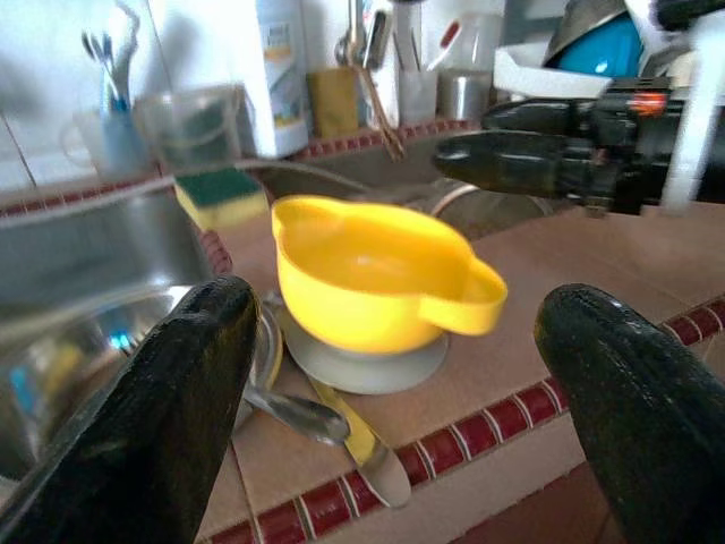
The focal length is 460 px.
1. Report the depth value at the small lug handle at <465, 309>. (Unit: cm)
20.8 cm
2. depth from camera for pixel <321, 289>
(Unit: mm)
215 mm
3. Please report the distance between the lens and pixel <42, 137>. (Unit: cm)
54.6 cm
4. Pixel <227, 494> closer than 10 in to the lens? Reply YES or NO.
YES
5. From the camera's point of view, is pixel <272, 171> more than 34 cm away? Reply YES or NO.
YES
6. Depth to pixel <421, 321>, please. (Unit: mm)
218 mm
